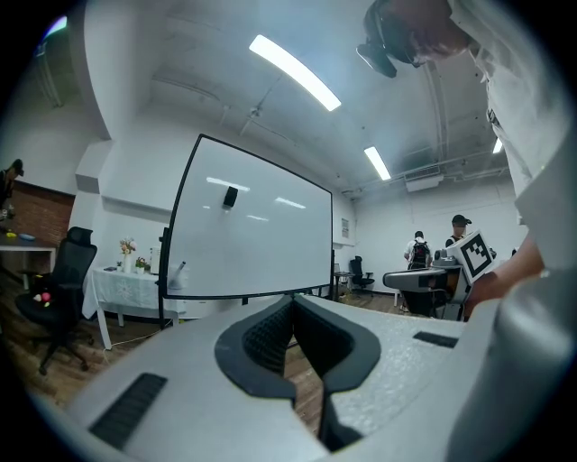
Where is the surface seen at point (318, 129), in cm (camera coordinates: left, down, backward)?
(-56.2, -191.4, -221.9)

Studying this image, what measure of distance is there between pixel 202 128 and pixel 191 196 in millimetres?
2007

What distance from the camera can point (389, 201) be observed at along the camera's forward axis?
3.669 meters

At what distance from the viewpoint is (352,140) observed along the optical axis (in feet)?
7.867

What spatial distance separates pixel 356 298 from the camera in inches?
126.65

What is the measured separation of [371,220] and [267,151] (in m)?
3.736

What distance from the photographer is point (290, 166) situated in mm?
2808

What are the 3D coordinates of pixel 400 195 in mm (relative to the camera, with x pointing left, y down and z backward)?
(-3387, -1051, -3394)

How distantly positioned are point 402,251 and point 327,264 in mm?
3490

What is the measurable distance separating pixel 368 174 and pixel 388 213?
135.6 centimetres

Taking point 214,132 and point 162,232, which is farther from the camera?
point 214,132

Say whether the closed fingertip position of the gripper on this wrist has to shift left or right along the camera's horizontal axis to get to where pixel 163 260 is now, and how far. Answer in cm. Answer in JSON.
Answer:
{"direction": "left", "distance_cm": 59.3}

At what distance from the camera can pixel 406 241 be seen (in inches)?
123.88

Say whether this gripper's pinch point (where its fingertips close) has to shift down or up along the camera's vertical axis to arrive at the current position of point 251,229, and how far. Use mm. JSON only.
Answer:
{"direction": "up", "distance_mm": 55}

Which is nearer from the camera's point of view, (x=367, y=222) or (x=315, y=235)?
(x=315, y=235)

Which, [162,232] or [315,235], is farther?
[162,232]

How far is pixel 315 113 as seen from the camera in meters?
1.885

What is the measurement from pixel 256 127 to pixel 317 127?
3.696 feet

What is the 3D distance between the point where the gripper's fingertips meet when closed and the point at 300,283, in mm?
948

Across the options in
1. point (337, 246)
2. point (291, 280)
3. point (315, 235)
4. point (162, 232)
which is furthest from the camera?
point (337, 246)

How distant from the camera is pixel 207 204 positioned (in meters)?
0.656

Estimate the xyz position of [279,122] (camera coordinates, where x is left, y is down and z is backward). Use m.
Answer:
(0.165, -1.941, -2.076)

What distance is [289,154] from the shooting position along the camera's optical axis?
2.703m

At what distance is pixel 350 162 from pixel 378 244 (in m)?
2.561

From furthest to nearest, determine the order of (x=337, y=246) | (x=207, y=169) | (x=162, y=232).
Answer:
(x=337, y=246) > (x=162, y=232) > (x=207, y=169)

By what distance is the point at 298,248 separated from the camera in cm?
101.6

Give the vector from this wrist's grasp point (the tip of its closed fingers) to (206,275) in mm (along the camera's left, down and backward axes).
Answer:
(426, 180, -504)
